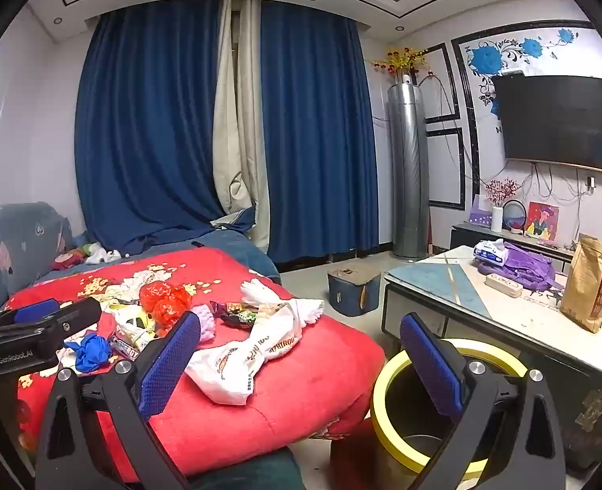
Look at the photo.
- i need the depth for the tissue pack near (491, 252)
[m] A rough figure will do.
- 0.80 meters
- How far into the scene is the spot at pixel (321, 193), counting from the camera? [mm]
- 2160 millimeters
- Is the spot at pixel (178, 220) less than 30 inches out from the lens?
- nope
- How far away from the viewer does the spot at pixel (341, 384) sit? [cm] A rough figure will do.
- 25 centimeters
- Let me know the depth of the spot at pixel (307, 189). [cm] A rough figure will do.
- 209 centimeters
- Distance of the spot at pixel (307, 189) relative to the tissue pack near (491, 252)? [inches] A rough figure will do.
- 62 inches
